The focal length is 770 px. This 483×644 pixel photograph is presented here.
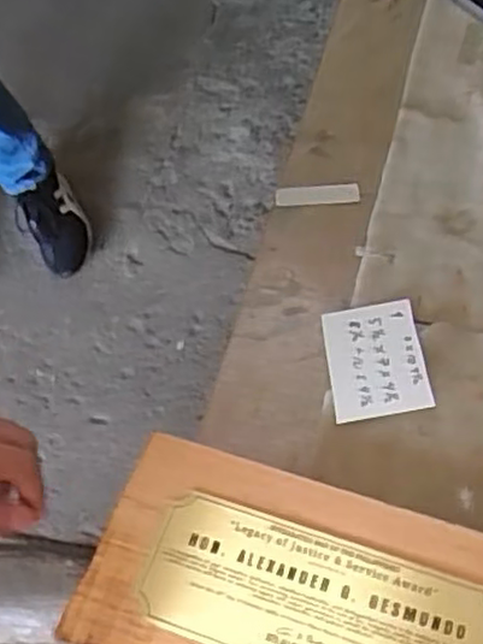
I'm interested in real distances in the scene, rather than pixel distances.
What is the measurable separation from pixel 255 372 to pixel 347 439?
87 mm

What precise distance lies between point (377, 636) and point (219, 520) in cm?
12.5

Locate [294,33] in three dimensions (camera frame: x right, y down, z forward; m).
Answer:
(0.125, -0.661, 1.778)

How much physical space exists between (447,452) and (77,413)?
0.998 metres

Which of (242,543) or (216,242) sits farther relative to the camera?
(216,242)

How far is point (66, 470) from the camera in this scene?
4.508 ft

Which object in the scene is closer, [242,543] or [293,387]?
[242,543]

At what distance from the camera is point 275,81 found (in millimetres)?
1681

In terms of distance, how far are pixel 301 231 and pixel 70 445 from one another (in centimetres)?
88.0

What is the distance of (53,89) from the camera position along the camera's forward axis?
1885 millimetres

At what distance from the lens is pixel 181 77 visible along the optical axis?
1.828 m

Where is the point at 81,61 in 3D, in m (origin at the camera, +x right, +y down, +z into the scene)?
(-0.369, -0.607, 1.865)

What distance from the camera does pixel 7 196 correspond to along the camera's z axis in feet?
5.037

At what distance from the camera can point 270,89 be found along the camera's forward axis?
1.675 metres

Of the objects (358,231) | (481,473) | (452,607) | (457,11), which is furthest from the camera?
(457,11)

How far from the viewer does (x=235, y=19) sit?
1.852 m

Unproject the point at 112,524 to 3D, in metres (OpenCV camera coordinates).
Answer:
(-0.084, 0.135, 0.518)

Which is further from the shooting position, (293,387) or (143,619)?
(293,387)

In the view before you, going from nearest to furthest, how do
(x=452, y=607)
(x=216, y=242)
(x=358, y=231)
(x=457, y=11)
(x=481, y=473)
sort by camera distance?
(x=452, y=607) → (x=481, y=473) → (x=358, y=231) → (x=457, y=11) → (x=216, y=242)

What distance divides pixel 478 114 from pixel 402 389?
0.280 metres

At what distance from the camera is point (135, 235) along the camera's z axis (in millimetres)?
1572

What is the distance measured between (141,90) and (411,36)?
1.235 metres

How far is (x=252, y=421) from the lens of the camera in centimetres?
56.0
